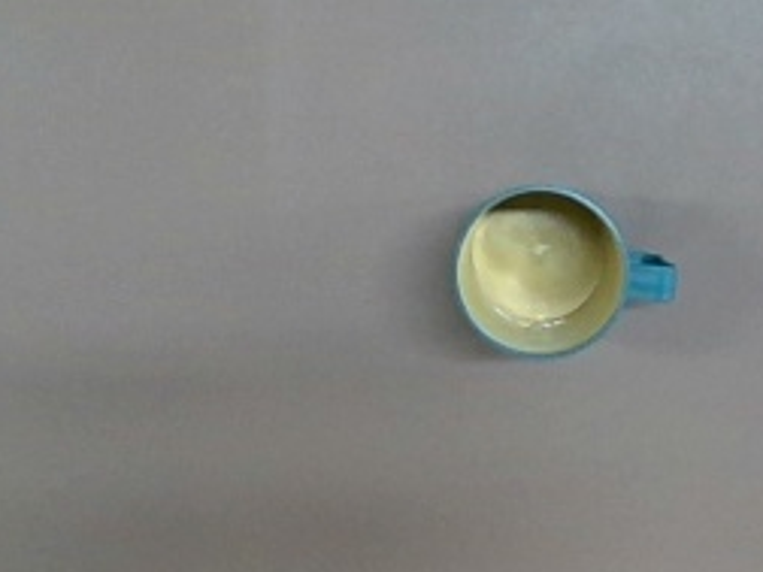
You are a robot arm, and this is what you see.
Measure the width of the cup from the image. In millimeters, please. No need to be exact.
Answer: 90
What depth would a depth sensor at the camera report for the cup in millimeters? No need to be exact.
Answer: 630
